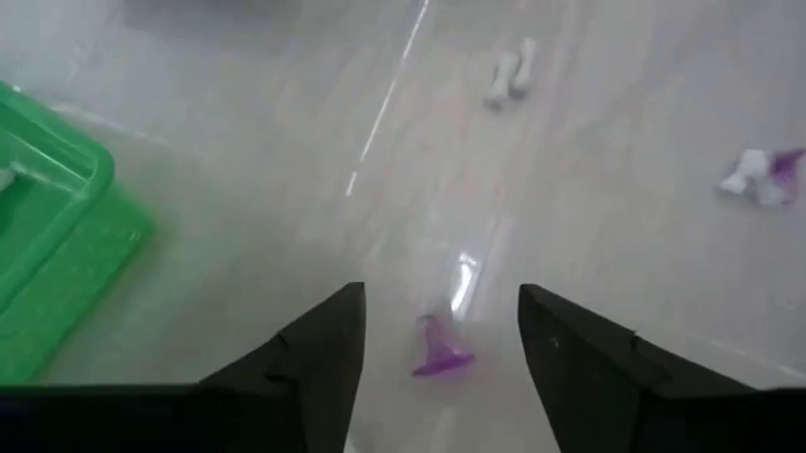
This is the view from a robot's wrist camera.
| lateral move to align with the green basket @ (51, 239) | left by 0.10 meters |
